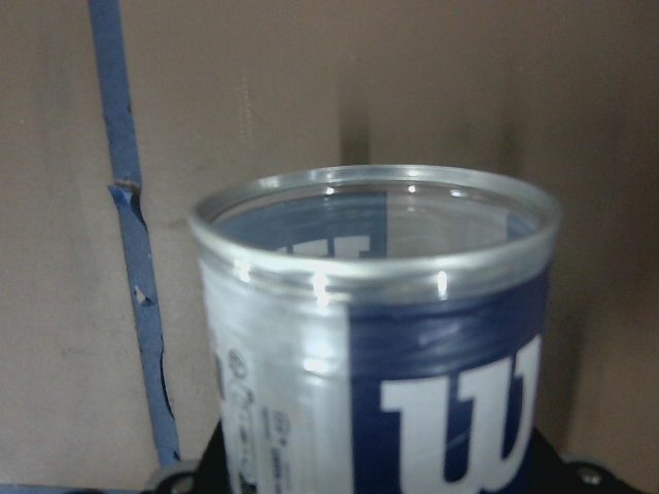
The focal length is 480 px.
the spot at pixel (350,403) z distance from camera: 10 cm
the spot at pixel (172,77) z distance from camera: 16 cm
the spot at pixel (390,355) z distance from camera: 10 cm
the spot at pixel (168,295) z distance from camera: 18 cm
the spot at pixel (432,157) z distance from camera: 15 cm
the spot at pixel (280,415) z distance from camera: 11 cm
